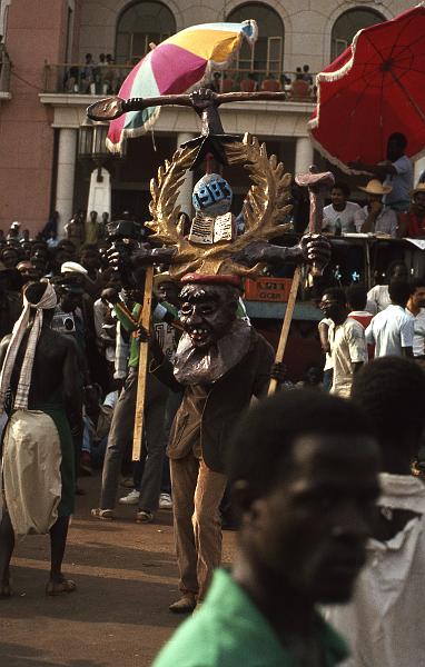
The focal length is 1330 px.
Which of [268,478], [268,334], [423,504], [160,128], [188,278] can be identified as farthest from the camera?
[160,128]

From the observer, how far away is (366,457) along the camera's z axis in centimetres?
207

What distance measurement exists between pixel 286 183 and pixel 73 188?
85.1ft

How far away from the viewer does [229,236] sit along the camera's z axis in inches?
279

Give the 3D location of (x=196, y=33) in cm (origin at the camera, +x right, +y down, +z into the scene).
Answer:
(-13, -250, 1109)

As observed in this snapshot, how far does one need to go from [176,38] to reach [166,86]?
70 centimetres

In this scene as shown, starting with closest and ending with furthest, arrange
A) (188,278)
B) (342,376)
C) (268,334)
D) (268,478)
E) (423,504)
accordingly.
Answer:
(268,478), (423,504), (188,278), (342,376), (268,334)

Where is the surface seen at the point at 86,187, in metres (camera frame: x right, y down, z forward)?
(-3.25, -3.76, 34.25)

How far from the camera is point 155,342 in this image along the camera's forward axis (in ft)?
24.9

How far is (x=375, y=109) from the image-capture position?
14391 millimetres

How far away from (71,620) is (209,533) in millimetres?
897

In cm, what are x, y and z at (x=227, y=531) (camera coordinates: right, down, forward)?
(11, 143, 959)

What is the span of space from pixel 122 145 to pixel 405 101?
4712mm

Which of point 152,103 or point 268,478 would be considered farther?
point 152,103

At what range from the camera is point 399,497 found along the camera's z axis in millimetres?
3029

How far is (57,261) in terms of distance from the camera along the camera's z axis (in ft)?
50.8

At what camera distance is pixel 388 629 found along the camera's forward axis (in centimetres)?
296

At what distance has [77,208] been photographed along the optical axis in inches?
1308

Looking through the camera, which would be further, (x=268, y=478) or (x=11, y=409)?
(x=11, y=409)

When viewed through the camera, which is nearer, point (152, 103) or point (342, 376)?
point (152, 103)

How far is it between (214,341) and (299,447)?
455cm

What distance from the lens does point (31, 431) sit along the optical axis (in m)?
7.25

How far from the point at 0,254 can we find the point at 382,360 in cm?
1158
